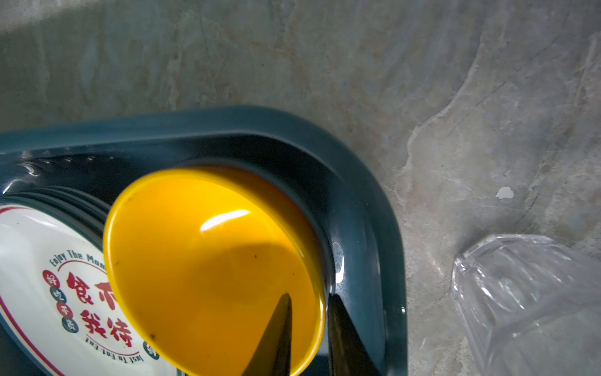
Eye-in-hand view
<question>How much more must the gripper move forward for its fingers to be level with the small glossy yellow plastic bowl @ (x=202, y=260)? Answer in a sentence.</question>
<answer>Projected onto the approach axis, the distance from the fingertips to the small glossy yellow plastic bowl @ (x=202, y=260) comes to 40 millimetres.</answer>
<question>Left/right offset of the small glossy yellow plastic bowl @ (x=202, y=260) with respect to the end effector? Answer in a sentence.</question>
<answer>With respect to the gripper tips, the lateral displacement of the small glossy yellow plastic bowl @ (x=202, y=260) is 68 millimetres left.</answer>
